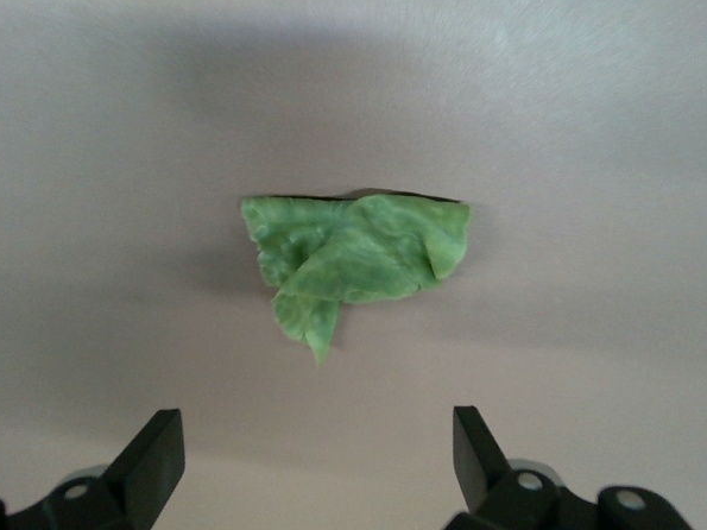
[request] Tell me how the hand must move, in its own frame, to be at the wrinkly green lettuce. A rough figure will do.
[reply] 2 cm to the right, 5 cm up, 6 cm forward
